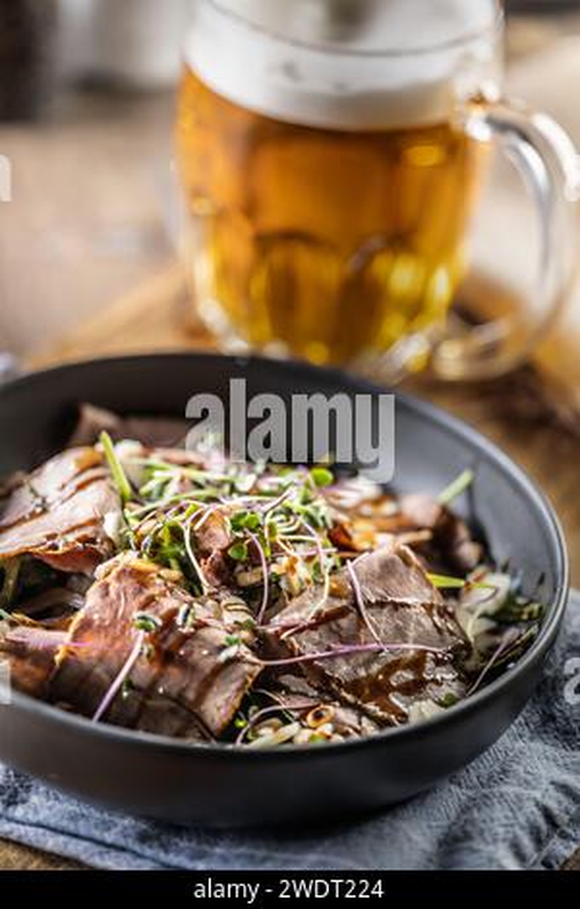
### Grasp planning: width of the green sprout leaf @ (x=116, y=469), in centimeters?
Approx. 0.5 cm

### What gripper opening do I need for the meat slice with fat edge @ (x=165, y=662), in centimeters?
Approx. 6.1 cm

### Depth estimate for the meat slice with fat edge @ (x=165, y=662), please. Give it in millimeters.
Approx. 699 mm

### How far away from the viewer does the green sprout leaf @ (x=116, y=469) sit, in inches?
Approx. 31.1 in

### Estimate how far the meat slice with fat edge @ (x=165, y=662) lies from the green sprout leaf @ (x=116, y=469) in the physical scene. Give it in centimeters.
Approx. 11.4 cm

